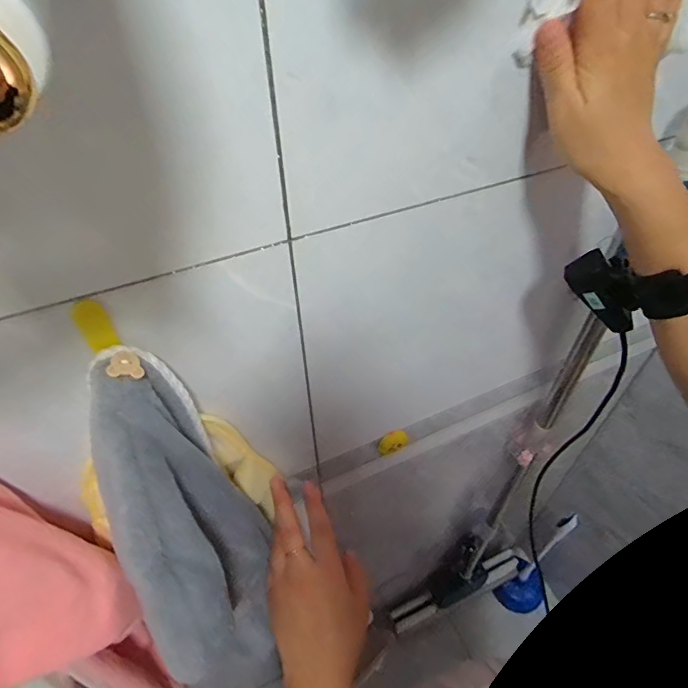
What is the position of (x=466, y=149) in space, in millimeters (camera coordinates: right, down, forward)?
(85, -134, 312)

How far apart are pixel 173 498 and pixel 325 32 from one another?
0.933 ft

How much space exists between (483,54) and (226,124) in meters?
0.160

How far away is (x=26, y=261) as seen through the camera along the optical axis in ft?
0.763

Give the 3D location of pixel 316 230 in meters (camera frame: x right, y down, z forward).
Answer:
(-0.019, -0.076, 0.301)

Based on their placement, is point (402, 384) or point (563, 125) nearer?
point (563, 125)

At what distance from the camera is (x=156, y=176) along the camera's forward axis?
0.773ft

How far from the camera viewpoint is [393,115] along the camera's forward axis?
0.891 ft

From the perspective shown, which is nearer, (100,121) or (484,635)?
(100,121)

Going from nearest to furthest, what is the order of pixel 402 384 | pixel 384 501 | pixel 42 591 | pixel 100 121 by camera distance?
pixel 100 121 → pixel 42 591 → pixel 402 384 → pixel 384 501

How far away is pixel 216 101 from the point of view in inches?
9.00

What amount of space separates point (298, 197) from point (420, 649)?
1.099 meters

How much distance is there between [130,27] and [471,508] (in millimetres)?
995

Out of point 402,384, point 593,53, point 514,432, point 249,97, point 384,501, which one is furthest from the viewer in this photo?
point 384,501

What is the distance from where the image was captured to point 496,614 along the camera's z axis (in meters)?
1.055

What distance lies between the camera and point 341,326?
467 millimetres

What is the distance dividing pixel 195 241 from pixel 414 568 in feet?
3.027

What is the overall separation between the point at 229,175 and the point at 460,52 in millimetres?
153

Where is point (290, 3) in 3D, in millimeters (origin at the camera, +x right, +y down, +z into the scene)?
(-25, -161, 213)

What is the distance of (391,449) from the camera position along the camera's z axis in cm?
53.3

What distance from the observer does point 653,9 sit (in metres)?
0.269

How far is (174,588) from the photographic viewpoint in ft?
0.913

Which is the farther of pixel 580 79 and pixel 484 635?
pixel 484 635
